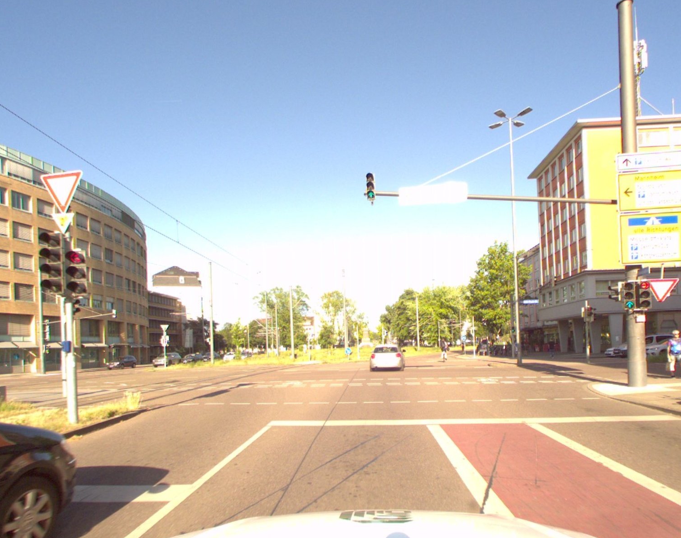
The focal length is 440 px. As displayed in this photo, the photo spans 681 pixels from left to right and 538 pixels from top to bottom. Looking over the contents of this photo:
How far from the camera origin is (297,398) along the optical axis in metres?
12.1

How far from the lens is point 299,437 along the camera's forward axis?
7048 mm

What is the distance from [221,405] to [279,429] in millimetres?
3838

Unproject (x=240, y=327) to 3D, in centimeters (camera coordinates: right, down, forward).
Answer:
(-1202, 710, 5390)

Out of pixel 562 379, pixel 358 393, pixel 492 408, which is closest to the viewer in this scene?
pixel 492 408

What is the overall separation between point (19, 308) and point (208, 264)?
23391 mm

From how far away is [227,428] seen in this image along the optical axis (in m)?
7.91

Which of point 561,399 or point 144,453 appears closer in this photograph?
point 144,453

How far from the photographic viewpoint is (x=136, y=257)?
78.9 metres

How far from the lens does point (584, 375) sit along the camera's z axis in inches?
648

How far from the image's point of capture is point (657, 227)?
1264cm

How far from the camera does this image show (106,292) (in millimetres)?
66885

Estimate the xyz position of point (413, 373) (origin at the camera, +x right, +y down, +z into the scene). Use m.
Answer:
(3.37, 4.74, 19.53)

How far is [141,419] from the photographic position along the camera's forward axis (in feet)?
29.5

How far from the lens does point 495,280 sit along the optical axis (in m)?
56.3

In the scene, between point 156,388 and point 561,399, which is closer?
point 561,399

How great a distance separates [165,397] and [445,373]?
11.9 metres

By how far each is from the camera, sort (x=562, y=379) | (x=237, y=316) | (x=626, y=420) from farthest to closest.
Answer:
(x=237, y=316)
(x=562, y=379)
(x=626, y=420)

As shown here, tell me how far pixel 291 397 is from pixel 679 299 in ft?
145

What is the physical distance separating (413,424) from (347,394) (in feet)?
16.6

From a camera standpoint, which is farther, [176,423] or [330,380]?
[330,380]

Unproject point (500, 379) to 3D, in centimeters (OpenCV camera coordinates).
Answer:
(602, 407, 1566)

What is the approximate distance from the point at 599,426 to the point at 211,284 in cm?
4596
